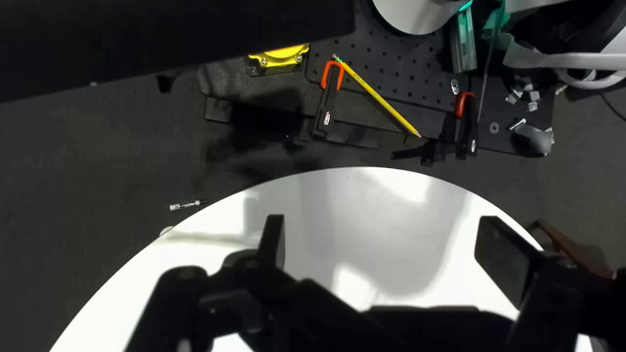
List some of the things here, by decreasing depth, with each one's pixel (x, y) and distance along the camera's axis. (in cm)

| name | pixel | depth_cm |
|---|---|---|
| orange and black clamp | [466, 108] | 61.9 |
| black perforated board | [403, 68] | 59.1 |
| orange and black clamp | [331, 80] | 55.2 |
| black perforated board | [229, 80] | 52.8 |

